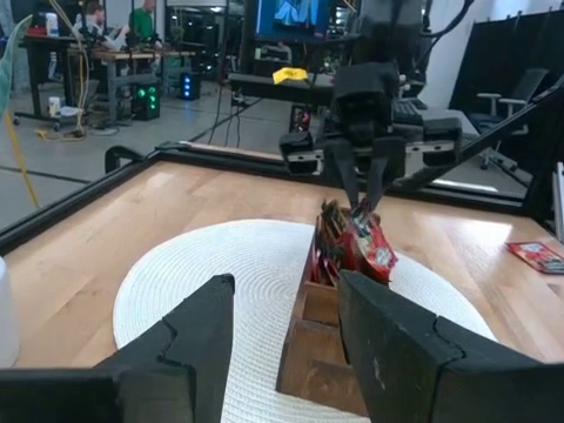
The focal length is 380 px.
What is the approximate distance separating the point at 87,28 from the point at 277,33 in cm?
318.3

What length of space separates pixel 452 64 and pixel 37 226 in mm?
4125

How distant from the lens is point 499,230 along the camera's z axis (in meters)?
0.648

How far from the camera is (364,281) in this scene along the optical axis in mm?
99

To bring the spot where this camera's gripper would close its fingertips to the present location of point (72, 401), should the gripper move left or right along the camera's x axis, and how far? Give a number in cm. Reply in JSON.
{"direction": "left", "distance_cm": 2.0}

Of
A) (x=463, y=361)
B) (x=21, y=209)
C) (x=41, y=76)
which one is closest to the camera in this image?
(x=463, y=361)

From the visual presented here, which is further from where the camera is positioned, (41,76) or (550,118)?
(41,76)

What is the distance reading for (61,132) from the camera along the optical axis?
343.4cm

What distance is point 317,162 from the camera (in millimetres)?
448

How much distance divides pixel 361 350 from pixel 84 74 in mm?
4155

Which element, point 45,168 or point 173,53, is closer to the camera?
point 45,168

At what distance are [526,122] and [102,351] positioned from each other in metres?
0.735

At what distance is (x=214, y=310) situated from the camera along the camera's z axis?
7.8cm

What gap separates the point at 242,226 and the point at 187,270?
0.140 meters

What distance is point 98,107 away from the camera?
3738 millimetres

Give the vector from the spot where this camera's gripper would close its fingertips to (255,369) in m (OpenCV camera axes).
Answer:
(-0.022, 0.111, 0.202)

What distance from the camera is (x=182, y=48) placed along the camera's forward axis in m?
4.284

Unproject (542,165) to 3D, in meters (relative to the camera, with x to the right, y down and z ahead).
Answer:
(0.445, -0.080, 0.693)

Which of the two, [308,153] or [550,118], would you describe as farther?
[550,118]

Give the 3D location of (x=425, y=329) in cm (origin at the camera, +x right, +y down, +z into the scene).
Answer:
(2.6, 2.2, 7.2)

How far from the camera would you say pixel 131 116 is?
3944 mm

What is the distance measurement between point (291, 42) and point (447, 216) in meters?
0.700

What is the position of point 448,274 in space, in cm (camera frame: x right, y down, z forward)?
(20.7, 7.9, 49.6)

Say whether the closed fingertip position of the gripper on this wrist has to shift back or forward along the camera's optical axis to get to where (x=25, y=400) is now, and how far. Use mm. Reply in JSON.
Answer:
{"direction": "back", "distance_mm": 76}

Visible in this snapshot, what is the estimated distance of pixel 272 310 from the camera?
38.4cm

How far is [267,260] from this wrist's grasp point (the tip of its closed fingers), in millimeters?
365

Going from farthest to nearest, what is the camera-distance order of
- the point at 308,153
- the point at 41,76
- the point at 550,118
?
the point at 41,76
the point at 550,118
the point at 308,153
